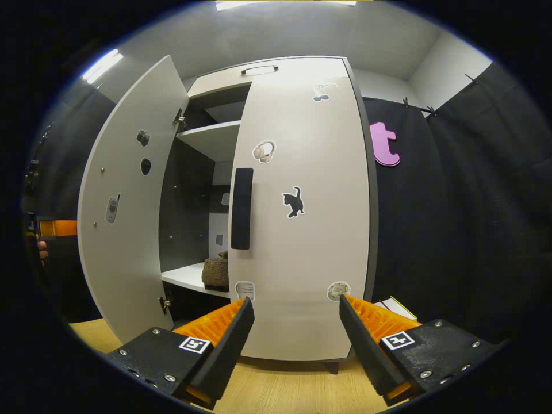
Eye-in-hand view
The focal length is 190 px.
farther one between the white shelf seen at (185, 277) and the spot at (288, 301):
The white shelf seen at (185, 277).
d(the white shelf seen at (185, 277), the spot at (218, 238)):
10.5 inches.
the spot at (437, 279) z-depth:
21.1 inches.
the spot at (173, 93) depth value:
16.2 inches.
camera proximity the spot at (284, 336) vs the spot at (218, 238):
The spot at (284, 336).
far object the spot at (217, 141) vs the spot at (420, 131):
The spot at (420, 131).
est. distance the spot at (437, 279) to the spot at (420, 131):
33.0 inches.
